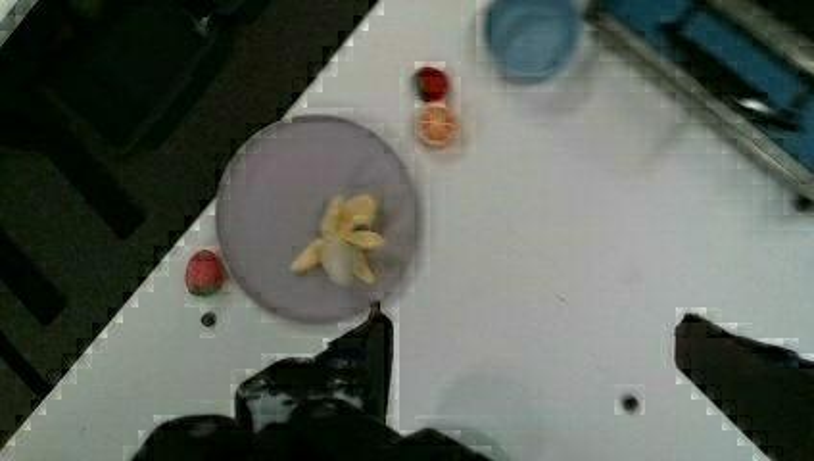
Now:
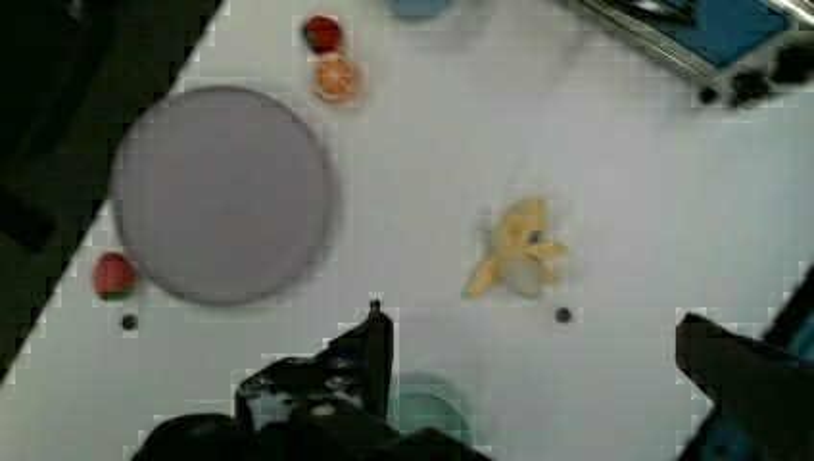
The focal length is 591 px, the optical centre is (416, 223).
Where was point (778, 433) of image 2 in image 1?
on the gripper
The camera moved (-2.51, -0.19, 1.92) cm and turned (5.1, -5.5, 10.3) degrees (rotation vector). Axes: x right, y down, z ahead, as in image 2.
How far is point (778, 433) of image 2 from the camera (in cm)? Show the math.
Same point in image 1: it moves with the camera, so can't triangulate
Depth ≈ 12.8 cm
